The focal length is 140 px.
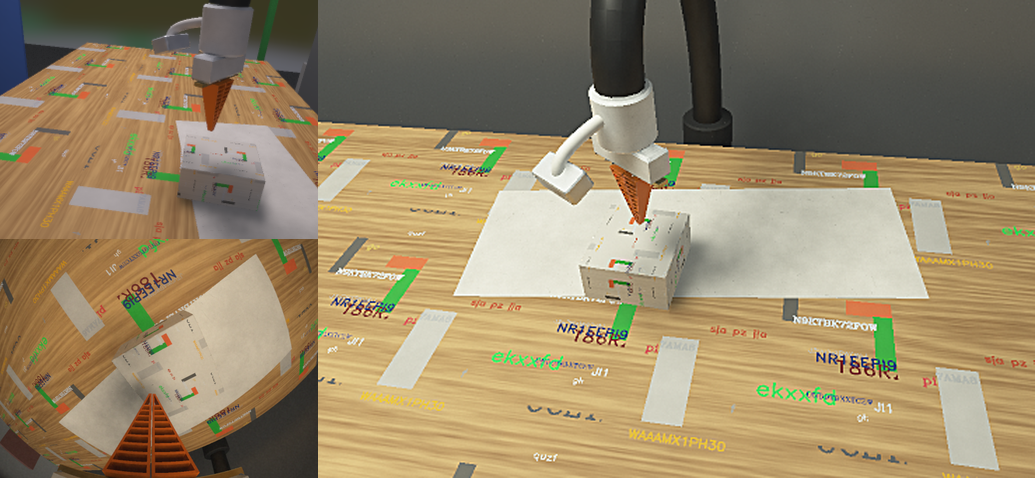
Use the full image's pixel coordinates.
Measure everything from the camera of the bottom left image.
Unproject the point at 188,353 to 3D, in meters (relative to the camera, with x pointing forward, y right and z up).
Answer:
(0.168, 0.035, 0.006)

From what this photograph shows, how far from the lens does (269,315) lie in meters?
0.20

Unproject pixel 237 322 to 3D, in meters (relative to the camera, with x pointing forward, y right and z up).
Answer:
(0.211, 0.136, 0.060)

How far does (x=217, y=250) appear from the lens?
161mm

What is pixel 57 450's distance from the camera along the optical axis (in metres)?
0.41

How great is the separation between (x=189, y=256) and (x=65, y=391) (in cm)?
35.7

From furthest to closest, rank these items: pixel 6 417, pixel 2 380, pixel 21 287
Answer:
pixel 6 417
pixel 2 380
pixel 21 287

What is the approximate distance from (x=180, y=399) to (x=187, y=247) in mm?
226

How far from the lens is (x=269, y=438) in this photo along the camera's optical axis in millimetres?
367

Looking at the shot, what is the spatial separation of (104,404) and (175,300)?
0.25 m

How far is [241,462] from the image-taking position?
37.2 centimetres

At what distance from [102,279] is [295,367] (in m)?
0.50

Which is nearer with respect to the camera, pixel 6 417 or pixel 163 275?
pixel 163 275

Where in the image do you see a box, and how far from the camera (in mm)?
[170, 364], 173 mm

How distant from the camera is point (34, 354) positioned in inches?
8.75

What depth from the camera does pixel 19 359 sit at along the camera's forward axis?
226 mm

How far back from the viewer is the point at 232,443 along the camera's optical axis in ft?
1.51

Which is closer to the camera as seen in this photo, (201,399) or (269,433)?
(201,399)
